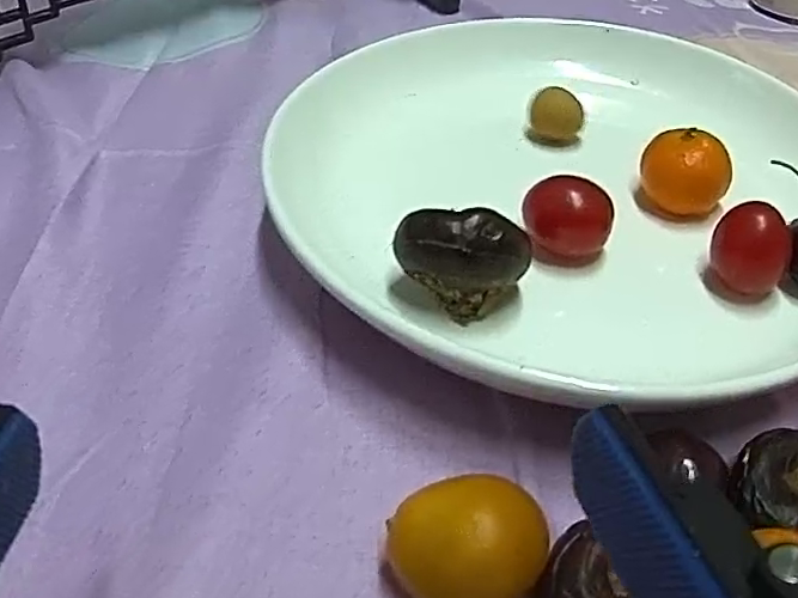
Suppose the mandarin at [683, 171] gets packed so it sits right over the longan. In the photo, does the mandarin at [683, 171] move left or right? left
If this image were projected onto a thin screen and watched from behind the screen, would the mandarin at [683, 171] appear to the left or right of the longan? left
